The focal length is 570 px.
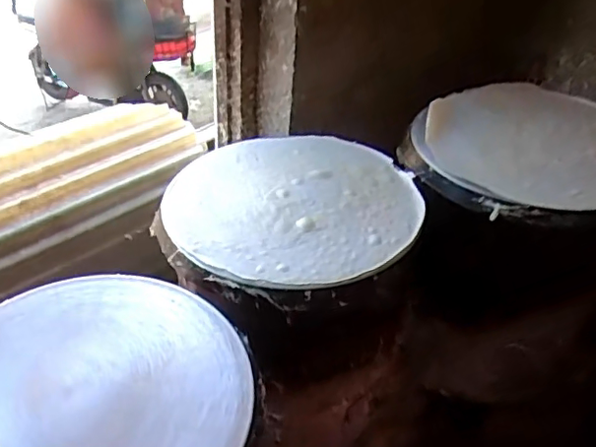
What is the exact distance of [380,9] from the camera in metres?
1.277

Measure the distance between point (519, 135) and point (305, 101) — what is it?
1.364 feet

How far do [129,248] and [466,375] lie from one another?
84.7 centimetres

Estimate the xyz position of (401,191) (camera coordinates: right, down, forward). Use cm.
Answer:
(15.0, -4.4, 89.2)

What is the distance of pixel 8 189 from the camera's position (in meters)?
1.291

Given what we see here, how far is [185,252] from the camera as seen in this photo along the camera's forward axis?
0.769 meters

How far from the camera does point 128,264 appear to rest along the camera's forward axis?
1.434 meters

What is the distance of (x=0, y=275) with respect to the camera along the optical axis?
4.065ft

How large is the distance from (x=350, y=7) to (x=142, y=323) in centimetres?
82.8

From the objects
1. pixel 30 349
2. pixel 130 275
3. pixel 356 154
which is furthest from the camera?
pixel 356 154

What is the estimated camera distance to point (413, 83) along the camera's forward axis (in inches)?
56.05

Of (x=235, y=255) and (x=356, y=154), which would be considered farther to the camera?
(x=356, y=154)

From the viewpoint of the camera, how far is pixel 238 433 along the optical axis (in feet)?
1.750

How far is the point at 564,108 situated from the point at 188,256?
73.2 centimetres

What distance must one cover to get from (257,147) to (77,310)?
0.448 meters

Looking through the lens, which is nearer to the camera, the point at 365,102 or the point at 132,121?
the point at 365,102

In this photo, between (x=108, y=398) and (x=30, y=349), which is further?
(x=30, y=349)

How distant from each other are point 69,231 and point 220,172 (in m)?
0.601

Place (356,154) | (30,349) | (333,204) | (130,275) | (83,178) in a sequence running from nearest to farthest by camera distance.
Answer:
(30,349) → (130,275) → (333,204) → (356,154) → (83,178)

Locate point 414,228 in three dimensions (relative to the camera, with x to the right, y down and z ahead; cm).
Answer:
(15.8, 1.1, 83.1)

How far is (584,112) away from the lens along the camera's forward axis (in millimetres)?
1091

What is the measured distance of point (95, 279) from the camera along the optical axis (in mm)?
703

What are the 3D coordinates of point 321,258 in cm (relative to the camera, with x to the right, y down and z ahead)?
(2.9, 4.7, 75.2)
